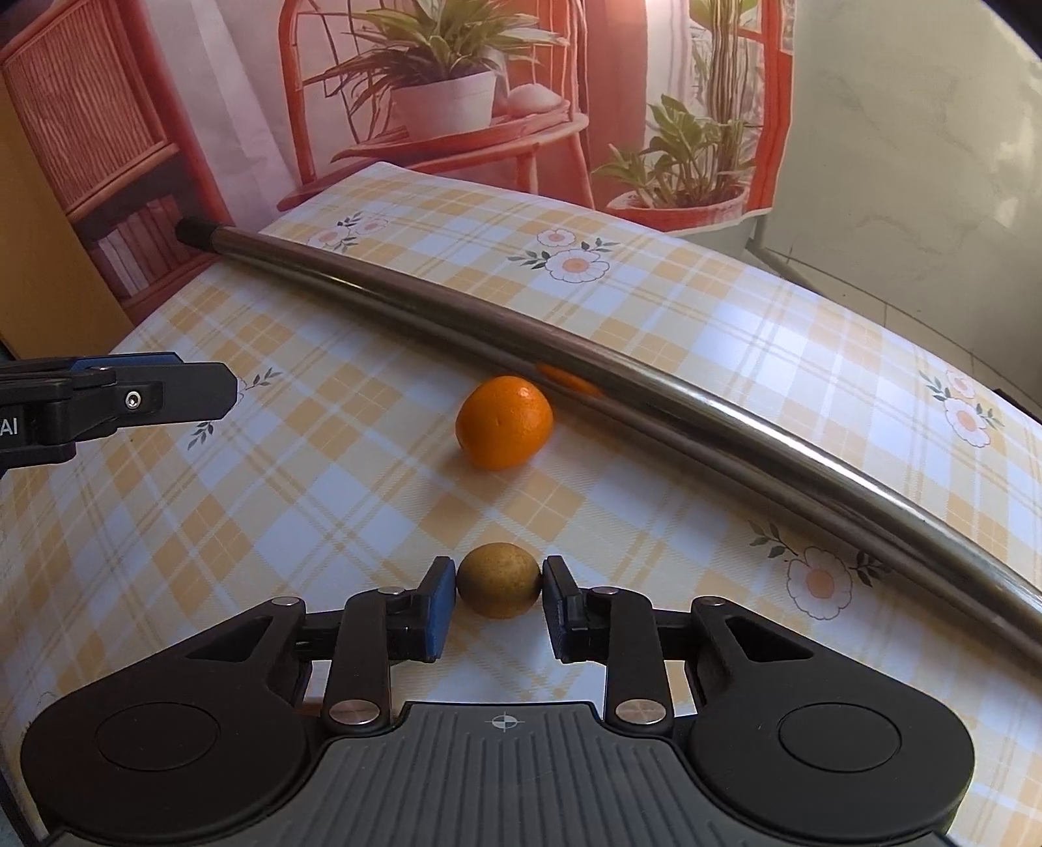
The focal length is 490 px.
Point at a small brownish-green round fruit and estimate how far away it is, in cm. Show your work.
Location: (497, 577)
Endpoints: (464, 557), (532, 603)
Span in the image = √((532 - 464)² + (603 - 557)²) = 82 px
True span ≈ 2.4 cm
Distance from the camera = focal length · true span / span in the image = 490 · 2.4 / 82 = 14.3 cm
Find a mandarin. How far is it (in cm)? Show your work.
Location: (505, 421)
Endpoints: (468, 458), (538, 388)
Span in the image = √((538 - 468)² + (458 - 388)²) = 99 px
True span ≈ 3.9 cm
Distance from the camera = focal length · true span / span in the image = 490 · 3.9 / 99 = 19.3 cm
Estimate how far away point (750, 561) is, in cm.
16.6
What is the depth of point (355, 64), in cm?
42.9
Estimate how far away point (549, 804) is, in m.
0.042
